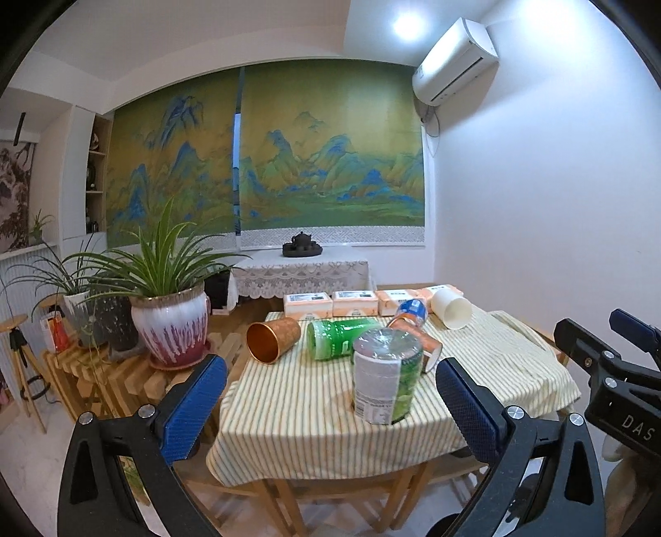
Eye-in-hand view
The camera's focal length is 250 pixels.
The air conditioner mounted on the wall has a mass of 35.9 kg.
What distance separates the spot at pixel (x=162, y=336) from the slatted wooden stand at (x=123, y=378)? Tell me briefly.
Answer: Estimated: 15.5 cm.
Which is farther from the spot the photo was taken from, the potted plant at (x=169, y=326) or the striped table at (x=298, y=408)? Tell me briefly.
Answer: The potted plant is the more distant one.
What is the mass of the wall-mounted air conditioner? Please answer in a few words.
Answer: 35.9 kg
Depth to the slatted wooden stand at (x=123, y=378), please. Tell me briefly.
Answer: Looks like 34.9 cm.
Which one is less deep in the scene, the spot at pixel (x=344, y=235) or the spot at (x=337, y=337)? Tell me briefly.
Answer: That's the spot at (x=337, y=337).
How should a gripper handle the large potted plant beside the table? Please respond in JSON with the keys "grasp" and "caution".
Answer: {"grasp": "Hold the pot firmly by its body rather than by the leaves", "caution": "Keep it upright and move it slowly to avoid spilling soil or damaging the foliage"}
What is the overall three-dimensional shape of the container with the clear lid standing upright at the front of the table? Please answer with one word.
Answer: Cylindrical
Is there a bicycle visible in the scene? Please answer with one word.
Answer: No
